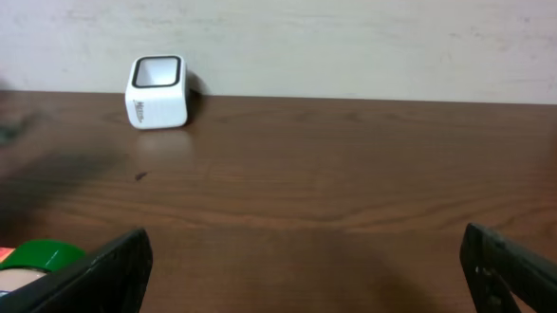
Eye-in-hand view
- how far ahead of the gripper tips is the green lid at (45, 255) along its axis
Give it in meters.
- 0.084 meters.
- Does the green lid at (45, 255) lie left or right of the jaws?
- Left.
